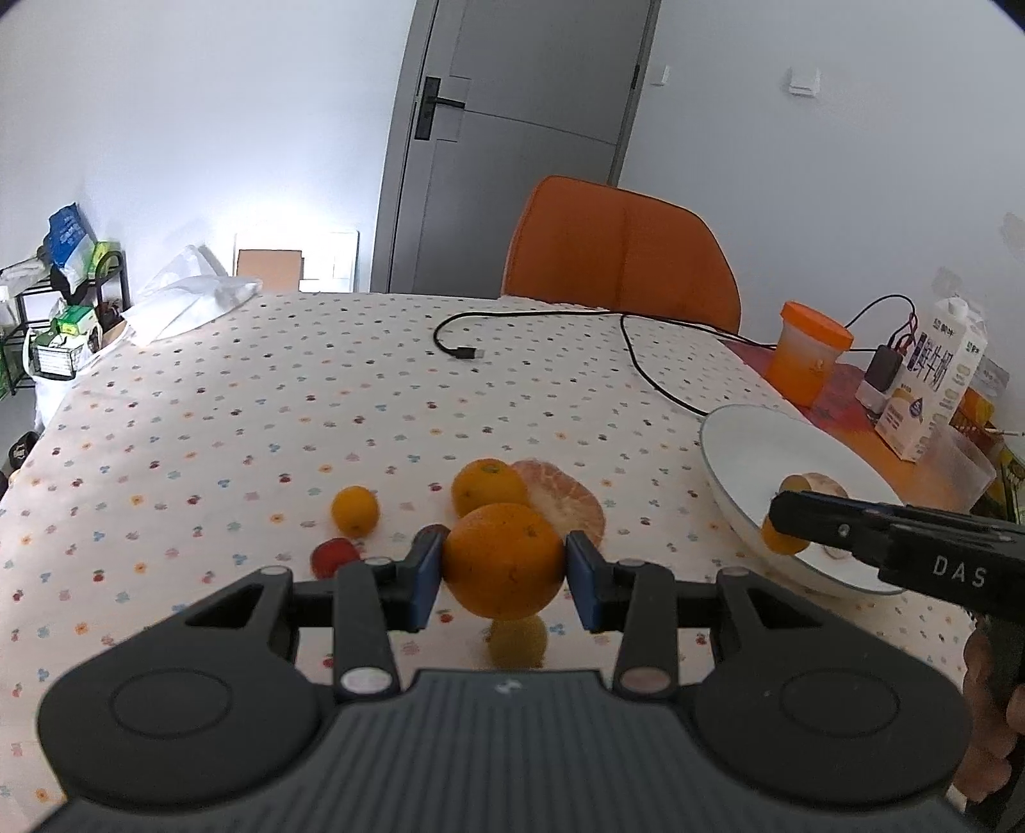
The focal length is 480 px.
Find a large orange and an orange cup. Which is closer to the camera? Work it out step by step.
Large orange: at (503, 562), depth: about 12.8 cm
Orange cup: at (813, 339), depth: about 47.0 cm
Comparison: 12.8 < 47.0
Closer to the camera: large orange
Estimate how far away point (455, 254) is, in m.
1.671
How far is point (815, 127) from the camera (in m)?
0.798
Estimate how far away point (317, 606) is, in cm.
8.9
